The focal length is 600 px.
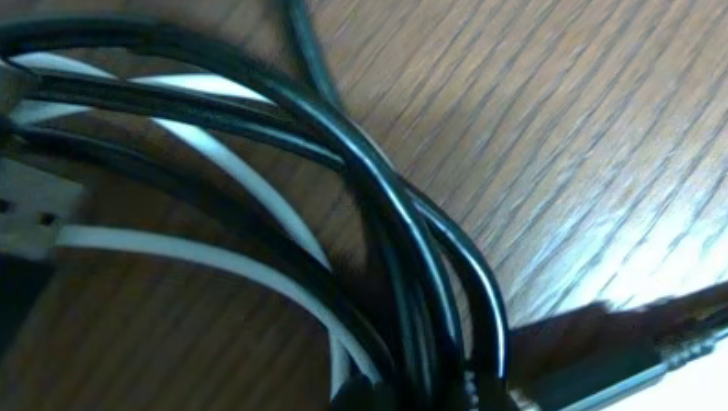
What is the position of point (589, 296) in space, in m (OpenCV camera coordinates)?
(0.039, 0.016, 0.099)

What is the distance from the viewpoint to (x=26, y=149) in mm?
102

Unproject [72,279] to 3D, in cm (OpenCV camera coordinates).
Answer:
(-4.9, 1.3, 10.6)

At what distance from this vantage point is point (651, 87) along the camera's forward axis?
96mm

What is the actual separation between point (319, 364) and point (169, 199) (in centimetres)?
3.8

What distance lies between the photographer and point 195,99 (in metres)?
0.10

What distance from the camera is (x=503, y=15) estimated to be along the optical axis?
97 mm

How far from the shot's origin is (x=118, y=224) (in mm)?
105

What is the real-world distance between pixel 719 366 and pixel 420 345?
5.3 cm

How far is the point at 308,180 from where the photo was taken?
101 mm

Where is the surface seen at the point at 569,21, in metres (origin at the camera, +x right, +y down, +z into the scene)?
(0.034, -0.031, 0.096)

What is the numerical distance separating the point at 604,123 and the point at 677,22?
0.02m

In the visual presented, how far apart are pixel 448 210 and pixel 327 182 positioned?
0.069 feet

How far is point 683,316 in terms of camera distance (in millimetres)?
98

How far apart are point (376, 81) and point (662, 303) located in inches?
2.45

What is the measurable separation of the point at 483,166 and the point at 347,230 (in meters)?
0.03

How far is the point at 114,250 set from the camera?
105mm

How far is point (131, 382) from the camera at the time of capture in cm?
10.7
